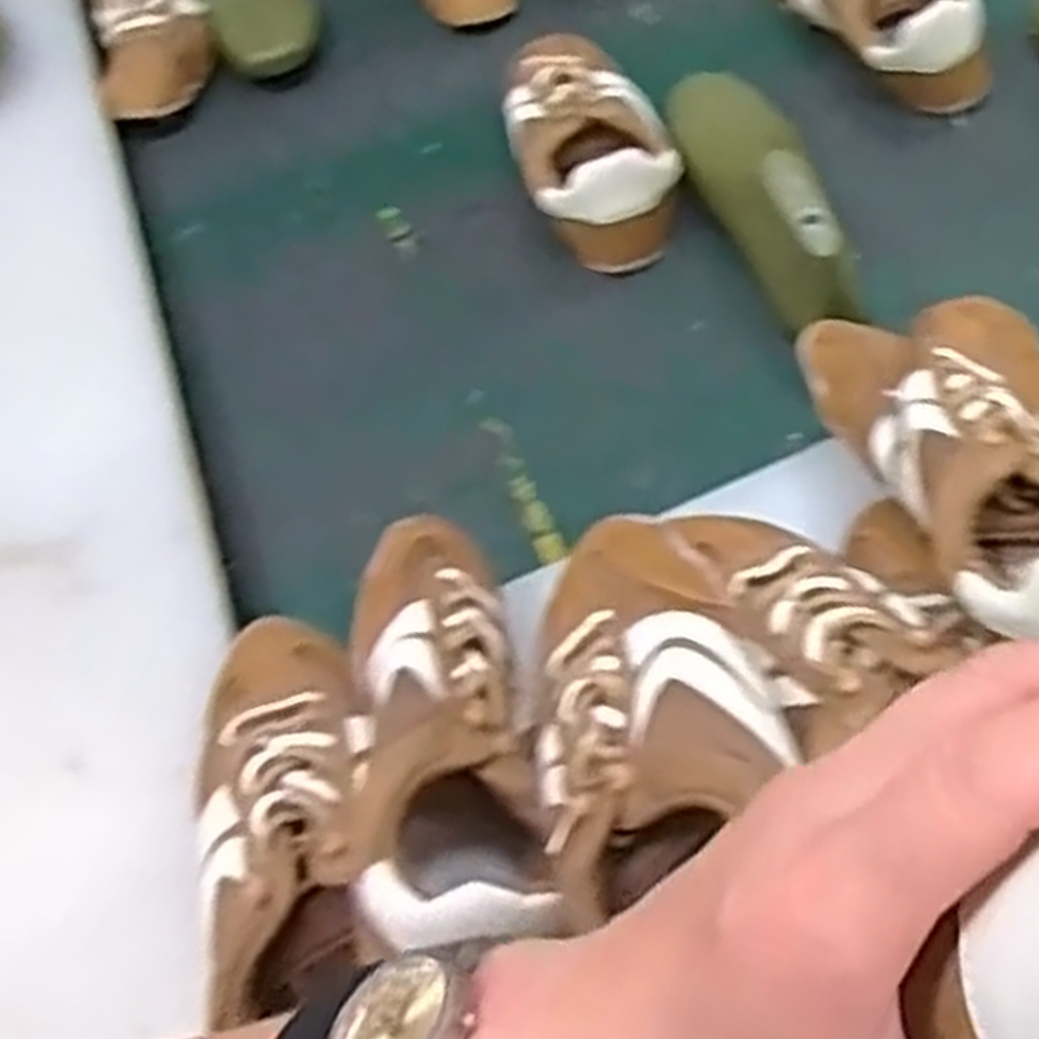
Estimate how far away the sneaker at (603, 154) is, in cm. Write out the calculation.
Opposite edges: (524, 45), (658, 258)
Real size parallel to the image plane ~ 18.4 cm
Size in the image = sqrt((658 - 524)**2 + (258 - 45)**2) = 252 px
Focal length ~ 1230 px
Depth = focal length * real size / size in the image = 1230 * 18.4 / 252 = 89.8 cm
